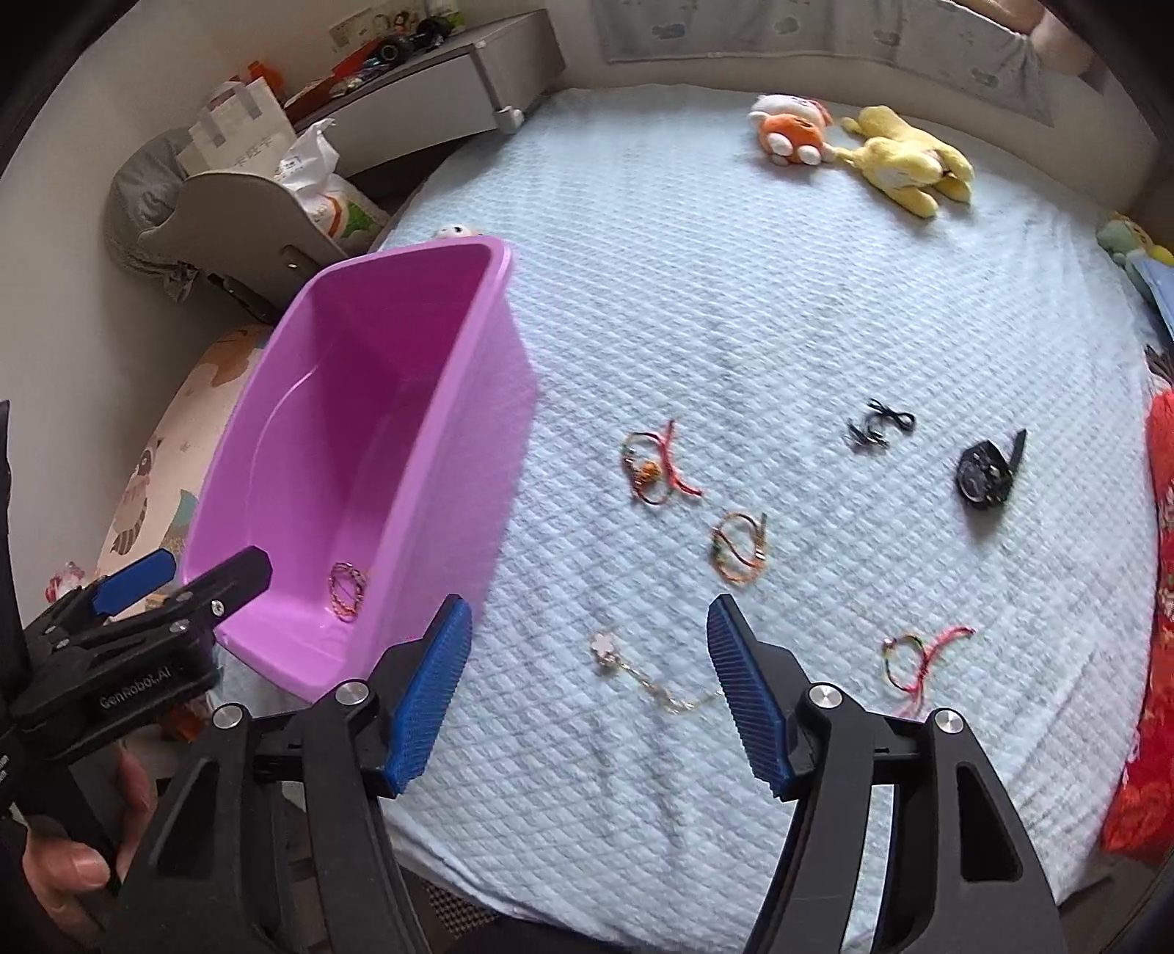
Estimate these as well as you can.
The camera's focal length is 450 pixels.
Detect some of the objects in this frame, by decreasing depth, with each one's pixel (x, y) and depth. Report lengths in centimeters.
1. white plastic bag: [338, 209], 64.6 cm
2. pink plastic bin: [373, 448], 49.3 cm
3. black cord: [905, 421], 37.4 cm
4. silver chain bracelet: [604, 649], 36.7 cm

